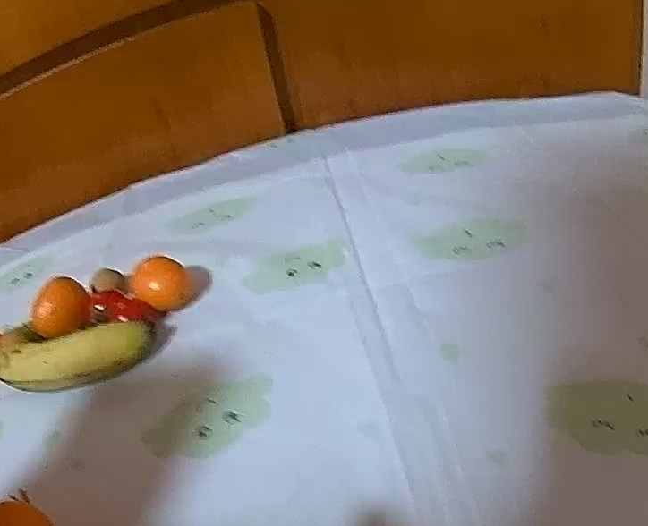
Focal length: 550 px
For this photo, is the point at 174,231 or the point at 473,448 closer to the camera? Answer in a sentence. The point at 473,448 is the nearer one.
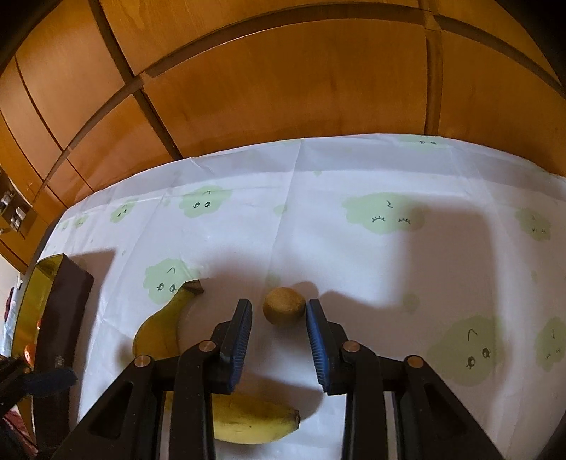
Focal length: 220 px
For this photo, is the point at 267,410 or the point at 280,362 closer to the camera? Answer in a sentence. The point at 267,410 is the nearer one.
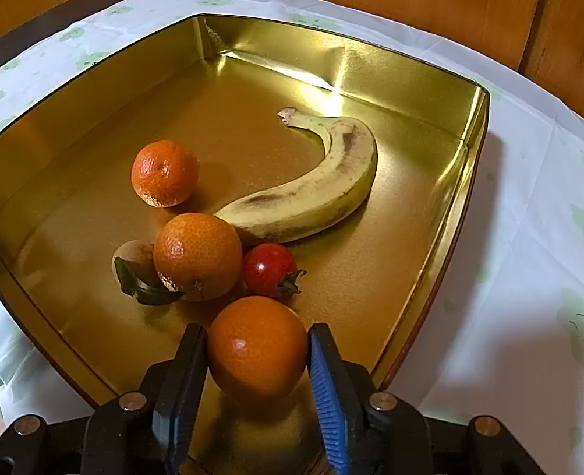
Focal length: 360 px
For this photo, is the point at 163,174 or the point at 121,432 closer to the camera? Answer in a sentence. The point at 121,432 is the nearer one.
